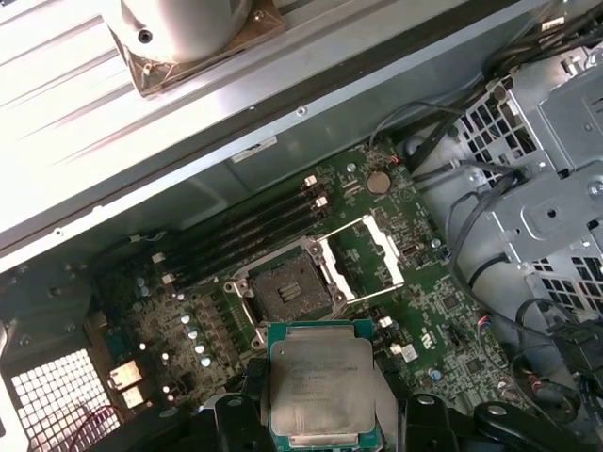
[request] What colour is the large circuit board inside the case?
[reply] The circuit board is green.
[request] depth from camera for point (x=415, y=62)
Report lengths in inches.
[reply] 7
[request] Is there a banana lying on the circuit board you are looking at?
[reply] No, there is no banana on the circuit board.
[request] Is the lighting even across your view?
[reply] No, the upper left is very bright and washed out, while the inside of the case is darker.
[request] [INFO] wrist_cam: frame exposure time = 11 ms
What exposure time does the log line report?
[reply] The log line reports an exposure time of 11 ms.
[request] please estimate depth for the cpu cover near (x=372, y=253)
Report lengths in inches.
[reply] 13
